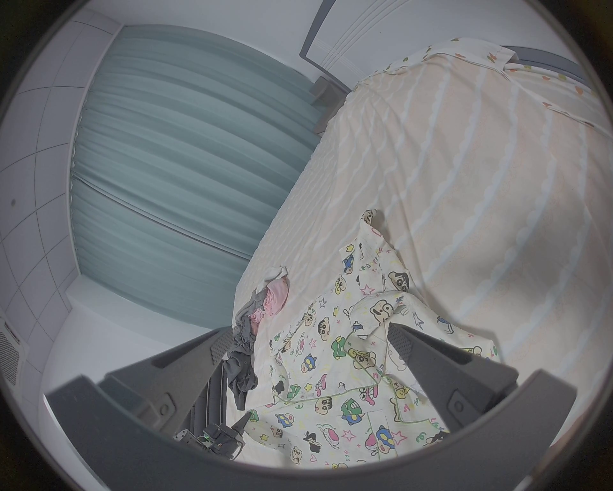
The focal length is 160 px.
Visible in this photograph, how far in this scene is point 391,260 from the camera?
254 millimetres

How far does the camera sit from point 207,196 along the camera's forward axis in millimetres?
1297

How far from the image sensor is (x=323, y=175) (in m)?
0.74

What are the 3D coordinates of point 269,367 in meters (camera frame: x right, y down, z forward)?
(-0.133, 0.436, 0.504)

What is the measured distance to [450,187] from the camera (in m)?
0.21

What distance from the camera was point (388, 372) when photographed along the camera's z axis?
198 millimetres

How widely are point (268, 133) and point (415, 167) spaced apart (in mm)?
1265

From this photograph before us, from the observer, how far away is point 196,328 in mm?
2098

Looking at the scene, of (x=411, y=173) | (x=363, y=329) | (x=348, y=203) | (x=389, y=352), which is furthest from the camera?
(x=348, y=203)

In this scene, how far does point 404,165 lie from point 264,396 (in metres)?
0.81

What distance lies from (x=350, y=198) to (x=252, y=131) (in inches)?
45.24

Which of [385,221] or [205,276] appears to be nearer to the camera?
[385,221]

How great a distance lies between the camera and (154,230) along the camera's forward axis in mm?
1297

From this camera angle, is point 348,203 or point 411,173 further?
point 348,203

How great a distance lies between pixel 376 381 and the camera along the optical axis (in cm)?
20.4

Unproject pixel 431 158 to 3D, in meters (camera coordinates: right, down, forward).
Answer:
(0.236, -0.164, 0.243)

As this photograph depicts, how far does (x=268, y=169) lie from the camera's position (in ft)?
4.29

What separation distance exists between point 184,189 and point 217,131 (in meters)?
0.58

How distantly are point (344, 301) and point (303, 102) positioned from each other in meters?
1.56

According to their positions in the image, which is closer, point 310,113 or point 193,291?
point 310,113

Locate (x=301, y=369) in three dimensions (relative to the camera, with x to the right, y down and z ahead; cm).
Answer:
(-1.2, 31.6, 36.3)

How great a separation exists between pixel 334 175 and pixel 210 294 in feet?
6.61

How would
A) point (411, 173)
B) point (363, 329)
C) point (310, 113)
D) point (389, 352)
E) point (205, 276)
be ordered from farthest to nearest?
point (205, 276)
point (310, 113)
point (411, 173)
point (363, 329)
point (389, 352)
